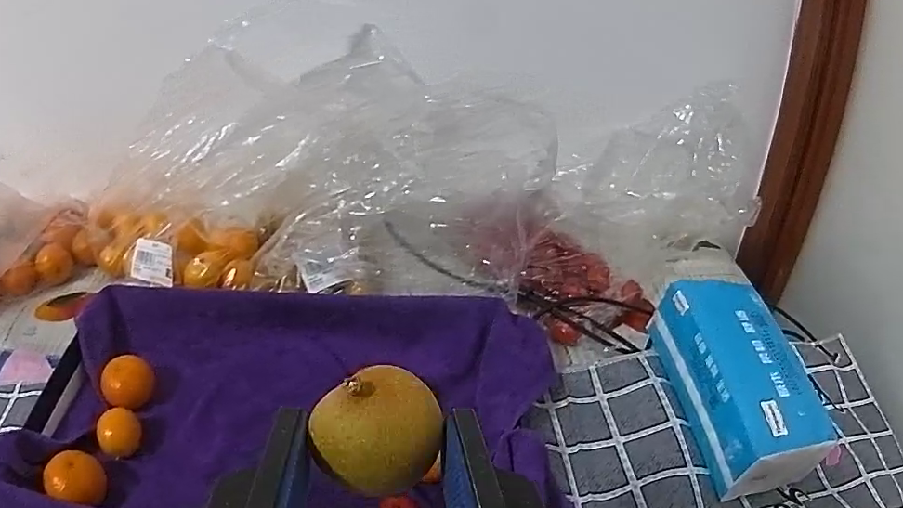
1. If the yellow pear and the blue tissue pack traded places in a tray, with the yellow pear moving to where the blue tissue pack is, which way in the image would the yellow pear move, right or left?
right
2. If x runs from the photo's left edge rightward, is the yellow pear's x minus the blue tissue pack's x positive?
no
